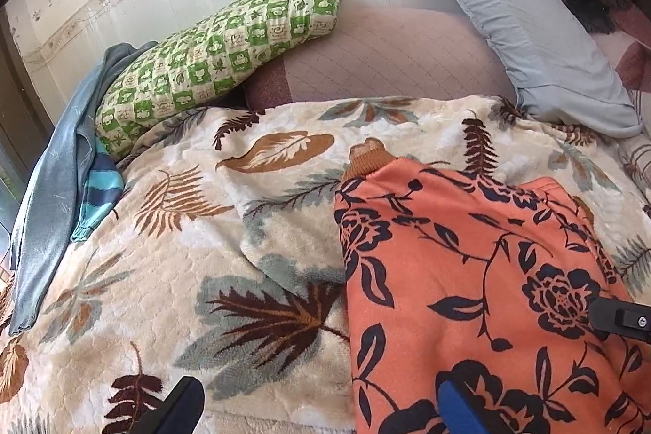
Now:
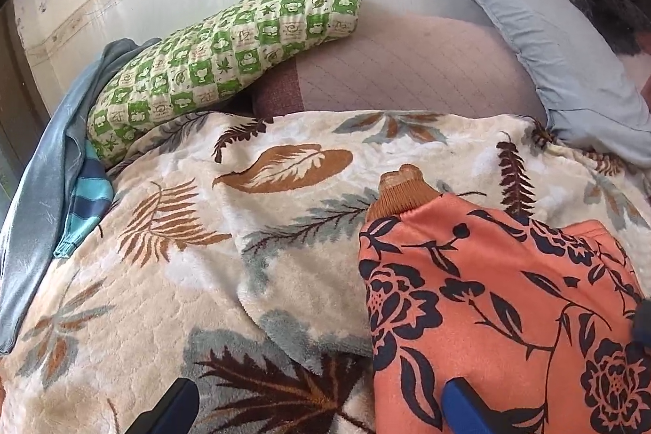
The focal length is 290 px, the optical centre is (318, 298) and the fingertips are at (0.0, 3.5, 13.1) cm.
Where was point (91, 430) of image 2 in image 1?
[115, 368]
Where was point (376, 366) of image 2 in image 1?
[345, 279]
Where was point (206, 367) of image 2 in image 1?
[215, 304]
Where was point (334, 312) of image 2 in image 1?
[317, 254]
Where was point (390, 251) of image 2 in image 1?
[357, 202]
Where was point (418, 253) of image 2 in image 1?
[380, 202]
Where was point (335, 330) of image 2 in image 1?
[317, 263]
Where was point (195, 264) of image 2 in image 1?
[205, 229]
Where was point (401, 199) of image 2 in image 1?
[366, 164]
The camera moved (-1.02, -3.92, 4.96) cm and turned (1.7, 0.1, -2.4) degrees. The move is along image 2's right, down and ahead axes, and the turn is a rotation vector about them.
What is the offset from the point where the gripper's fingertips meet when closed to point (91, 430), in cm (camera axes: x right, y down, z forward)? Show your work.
Match in image 1: (115, 368)
Lens distortion: too large to triangulate
Estimated depth ≈ 15.1 cm
Right of the camera ≈ -17.2 cm
Down from the camera ≈ 10.0 cm
Offset = (right, down, depth) − fingertips = (-17.2, 10.0, 15.1) − (0.0, 3.5, 13.1) = (-17.2, 6.5, 2.0) cm
Between the fingers? no
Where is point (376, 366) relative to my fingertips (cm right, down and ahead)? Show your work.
Match in image 1: (345, 279)
Lens distortion: small
With the camera's turn undone = (345, 279) rotated by (-1.7, -0.1, 2.4) degrees = (345, 289)
Shift in y = 289 − 366 = -77 px
Pixels from centre = 289 − 298 = -9 px
Depth = (focal length × move down − pixels from centre × move ahead) ÷ shift = (290 × (-3.92) − (-9) × 4.96) ÷ (-77) = (-1136.8 − (-44.64)) ÷ (-77) = -1092.16 ÷ (-77) = 14.2 cm
Right of the camera ≈ 2.9 cm
Down from the camera ≈ 3.5 cm
Offset = (right, down, depth) − fingertips = (2.9, 3.5, 14.2) − (0.0, 3.5, 13.1) = (2.9, 0.0, 1.1) cm
Between the fingers? maybe
